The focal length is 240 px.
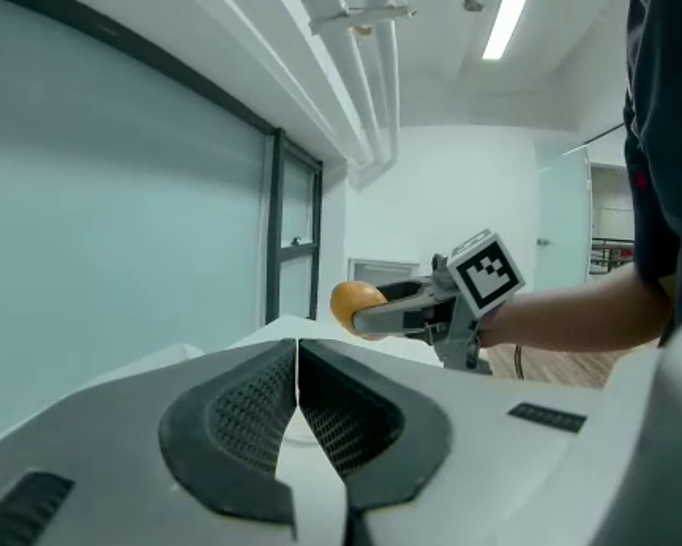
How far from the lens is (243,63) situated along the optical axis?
26.42 inches

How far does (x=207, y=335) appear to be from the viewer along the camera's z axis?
1136mm

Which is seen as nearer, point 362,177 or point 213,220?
point 213,220

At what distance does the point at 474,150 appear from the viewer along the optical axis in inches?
108.80

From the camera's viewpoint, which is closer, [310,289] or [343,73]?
[343,73]

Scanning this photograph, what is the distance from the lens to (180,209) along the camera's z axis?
845mm

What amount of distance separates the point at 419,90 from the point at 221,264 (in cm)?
341.2

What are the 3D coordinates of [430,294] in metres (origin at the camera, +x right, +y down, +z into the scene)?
(0.099, 0.025, 0.270)

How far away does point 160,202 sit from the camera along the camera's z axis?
2.421 ft

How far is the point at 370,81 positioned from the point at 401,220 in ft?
6.942

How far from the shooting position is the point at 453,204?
2.938 meters

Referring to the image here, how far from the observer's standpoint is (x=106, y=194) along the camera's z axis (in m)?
0.518

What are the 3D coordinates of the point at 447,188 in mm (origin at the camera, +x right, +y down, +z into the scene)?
(1420, -1043, 2920)

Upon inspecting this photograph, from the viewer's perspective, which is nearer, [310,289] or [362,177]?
[310,289]

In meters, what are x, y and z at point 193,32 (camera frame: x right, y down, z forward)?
(-0.471, -0.800, 0.440)

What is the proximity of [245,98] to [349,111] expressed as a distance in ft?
3.396

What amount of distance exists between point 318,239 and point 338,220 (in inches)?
11.24

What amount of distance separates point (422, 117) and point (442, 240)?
5.552 feet

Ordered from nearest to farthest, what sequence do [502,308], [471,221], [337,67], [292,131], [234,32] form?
[502,308]
[234,32]
[337,67]
[292,131]
[471,221]

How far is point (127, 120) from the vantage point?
505mm

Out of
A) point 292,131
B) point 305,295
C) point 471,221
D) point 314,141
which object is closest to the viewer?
point 292,131

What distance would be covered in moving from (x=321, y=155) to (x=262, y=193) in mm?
923

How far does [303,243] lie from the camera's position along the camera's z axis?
7.164 ft
